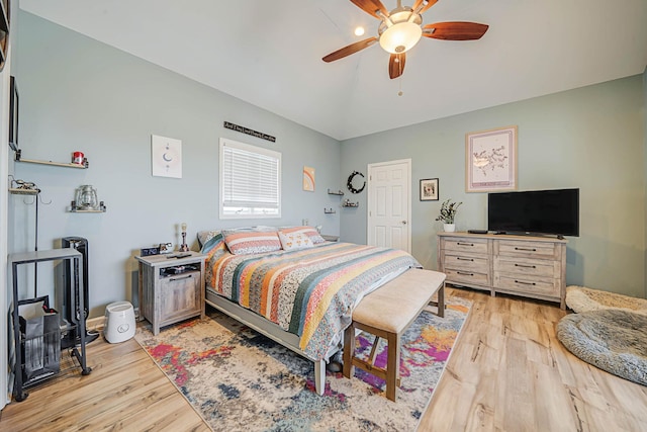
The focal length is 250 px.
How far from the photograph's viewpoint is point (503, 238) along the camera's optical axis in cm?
330

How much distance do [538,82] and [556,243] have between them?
214 cm

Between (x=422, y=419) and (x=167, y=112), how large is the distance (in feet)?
12.1

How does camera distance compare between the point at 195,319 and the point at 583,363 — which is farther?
the point at 195,319

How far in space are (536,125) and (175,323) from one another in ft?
17.2

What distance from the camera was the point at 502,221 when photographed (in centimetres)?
353

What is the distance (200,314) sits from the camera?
8.64 ft

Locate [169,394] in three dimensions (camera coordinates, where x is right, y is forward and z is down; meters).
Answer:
(-0.99, 1.57, 1.14)

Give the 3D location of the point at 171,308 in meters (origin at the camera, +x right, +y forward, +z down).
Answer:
(-1.49, 2.40, 0.90)

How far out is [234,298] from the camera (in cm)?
228

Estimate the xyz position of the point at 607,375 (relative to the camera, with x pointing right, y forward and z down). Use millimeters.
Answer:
(2027, 1753, 1142)

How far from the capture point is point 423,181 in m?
4.46

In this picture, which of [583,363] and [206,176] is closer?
[583,363]

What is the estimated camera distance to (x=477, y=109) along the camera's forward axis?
394cm

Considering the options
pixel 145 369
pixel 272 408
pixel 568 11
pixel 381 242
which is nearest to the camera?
pixel 272 408

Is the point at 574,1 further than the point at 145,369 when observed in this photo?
Yes

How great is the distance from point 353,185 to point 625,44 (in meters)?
3.98

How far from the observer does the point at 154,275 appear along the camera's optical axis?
7.39 ft

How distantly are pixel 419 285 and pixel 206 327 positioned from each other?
2110 millimetres

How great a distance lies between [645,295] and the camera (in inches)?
114

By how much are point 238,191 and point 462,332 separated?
3265 millimetres

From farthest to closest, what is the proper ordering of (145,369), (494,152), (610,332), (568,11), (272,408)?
1. (494,152)
2. (568,11)
3. (610,332)
4. (145,369)
5. (272,408)

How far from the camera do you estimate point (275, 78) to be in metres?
3.42
